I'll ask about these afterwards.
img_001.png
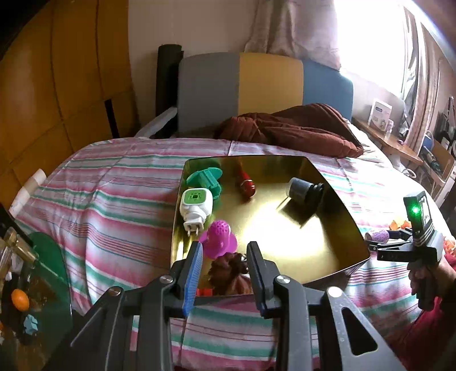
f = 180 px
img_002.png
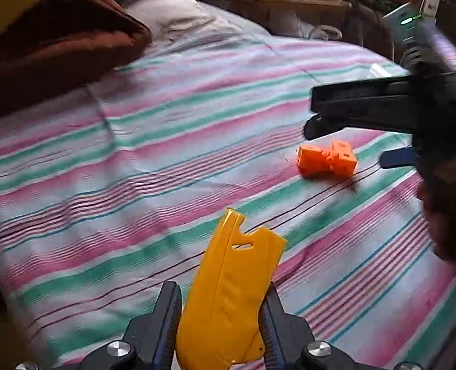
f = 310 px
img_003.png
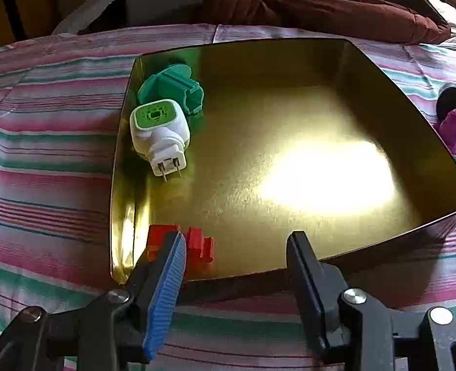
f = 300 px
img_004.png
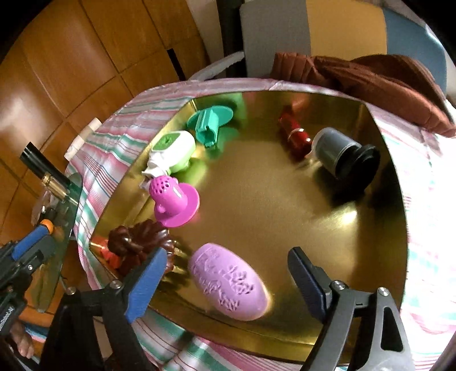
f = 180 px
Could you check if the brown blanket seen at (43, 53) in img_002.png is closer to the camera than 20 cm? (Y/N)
N.

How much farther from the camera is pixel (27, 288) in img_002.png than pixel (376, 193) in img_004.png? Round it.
4 cm.

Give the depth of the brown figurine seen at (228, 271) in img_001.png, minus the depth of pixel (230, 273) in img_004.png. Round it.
7 cm.

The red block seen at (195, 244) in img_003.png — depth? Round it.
19 cm.

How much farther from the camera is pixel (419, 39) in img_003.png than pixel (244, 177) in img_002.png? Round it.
14 cm.

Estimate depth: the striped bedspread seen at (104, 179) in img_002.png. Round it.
28 cm.

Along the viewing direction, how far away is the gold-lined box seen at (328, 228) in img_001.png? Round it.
29 cm.

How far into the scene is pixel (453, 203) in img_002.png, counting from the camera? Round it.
15 cm.

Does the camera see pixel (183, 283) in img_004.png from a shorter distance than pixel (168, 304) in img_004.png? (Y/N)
N.

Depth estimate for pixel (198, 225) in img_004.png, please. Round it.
19 cm.

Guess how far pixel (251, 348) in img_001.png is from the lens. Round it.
16 cm.

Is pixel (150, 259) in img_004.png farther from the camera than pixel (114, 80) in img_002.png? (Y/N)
N.

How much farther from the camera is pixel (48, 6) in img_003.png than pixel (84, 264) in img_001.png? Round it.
82 cm.

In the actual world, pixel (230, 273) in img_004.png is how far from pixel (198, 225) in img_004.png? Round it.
8 cm.

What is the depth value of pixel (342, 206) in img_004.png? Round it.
15 cm.

